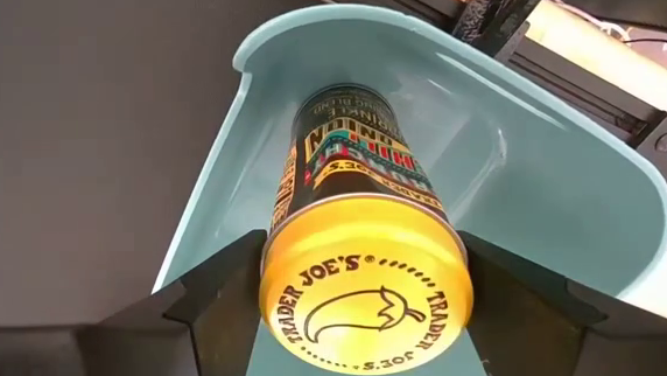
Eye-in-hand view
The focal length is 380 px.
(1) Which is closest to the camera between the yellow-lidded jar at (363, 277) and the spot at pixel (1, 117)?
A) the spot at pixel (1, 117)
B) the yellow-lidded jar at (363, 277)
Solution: B) the yellow-lidded jar at (363, 277)
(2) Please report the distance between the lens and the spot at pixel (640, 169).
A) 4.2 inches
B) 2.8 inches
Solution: A) 4.2 inches
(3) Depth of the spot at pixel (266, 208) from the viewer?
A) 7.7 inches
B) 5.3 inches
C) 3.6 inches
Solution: A) 7.7 inches
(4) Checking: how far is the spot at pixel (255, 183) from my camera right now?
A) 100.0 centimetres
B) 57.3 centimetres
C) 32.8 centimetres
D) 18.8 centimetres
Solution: D) 18.8 centimetres
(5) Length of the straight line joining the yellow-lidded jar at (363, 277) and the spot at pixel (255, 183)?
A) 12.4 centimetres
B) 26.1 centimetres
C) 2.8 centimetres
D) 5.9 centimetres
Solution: A) 12.4 centimetres
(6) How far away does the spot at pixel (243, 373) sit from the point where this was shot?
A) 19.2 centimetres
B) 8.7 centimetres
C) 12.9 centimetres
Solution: B) 8.7 centimetres
